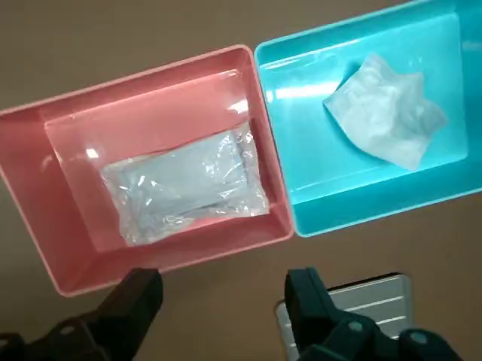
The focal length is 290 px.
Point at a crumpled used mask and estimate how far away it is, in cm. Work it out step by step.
Location: (385, 109)
Endpoints: (344, 82), (431, 137)
Size in the image = sqrt((431 - 344)^2 + (137 - 82)^2) = 103 px
Actual size: about 15.6 cm
Distance = focal length * actual size / size in the image = 290 * 15.6 / 103 = 43.9 cm
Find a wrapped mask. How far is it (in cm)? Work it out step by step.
Location: (184, 184)
Endpoints: (117, 210), (258, 167)
Size in the image = sqrt((258 - 117)^2 + (210 - 167)^2) = 147 px
Actual size: about 22.5 cm
Distance = focal length * actual size / size in the image = 290 * 22.5 / 147 = 44.4 cm
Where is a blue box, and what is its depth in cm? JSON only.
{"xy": [444, 184], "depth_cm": 39.8}
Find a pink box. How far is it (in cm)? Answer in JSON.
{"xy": [45, 226], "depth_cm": 38.2}
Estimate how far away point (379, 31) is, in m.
0.403
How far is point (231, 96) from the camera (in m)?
0.416
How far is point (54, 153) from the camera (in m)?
0.422
